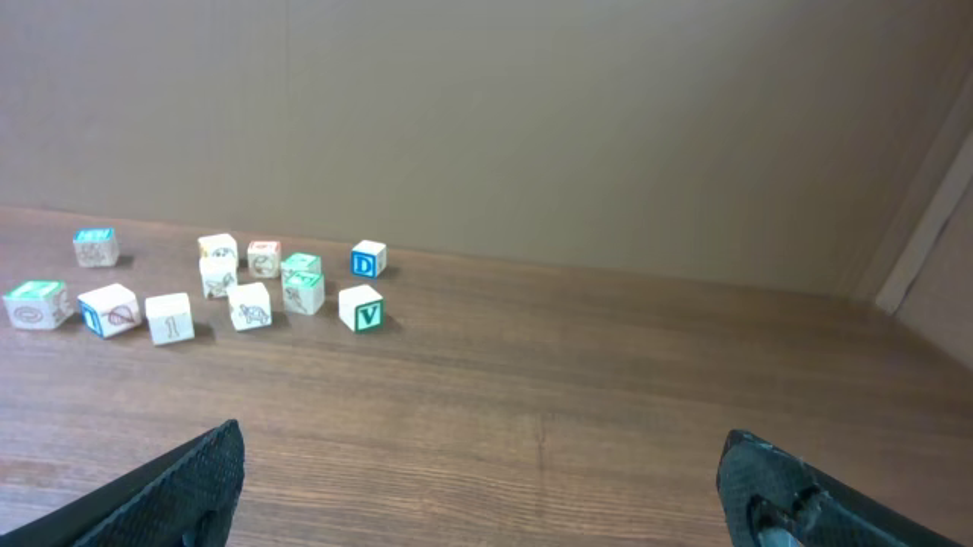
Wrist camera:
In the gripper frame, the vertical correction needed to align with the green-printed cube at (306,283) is 12.7 centimeters down.
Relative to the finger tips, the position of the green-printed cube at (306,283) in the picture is higher.
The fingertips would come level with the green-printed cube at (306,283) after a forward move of 33.5 centimeters.
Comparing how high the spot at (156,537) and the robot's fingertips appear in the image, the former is lower.
